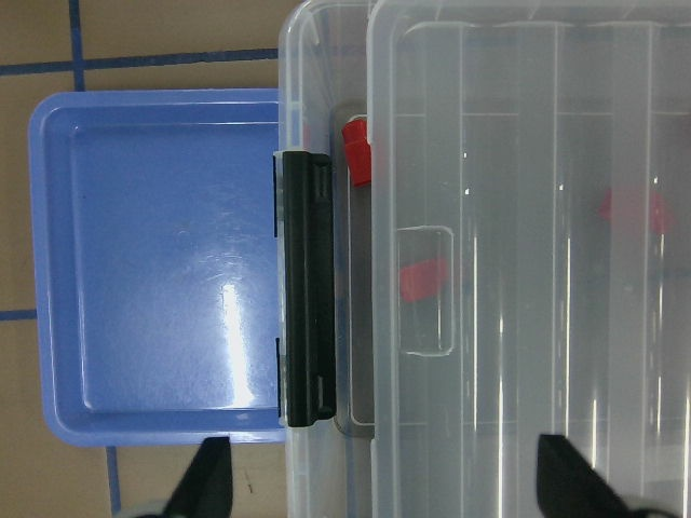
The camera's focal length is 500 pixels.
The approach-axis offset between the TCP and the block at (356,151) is 308mm.
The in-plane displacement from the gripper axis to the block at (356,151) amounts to 5mm to the left and 125mm up.
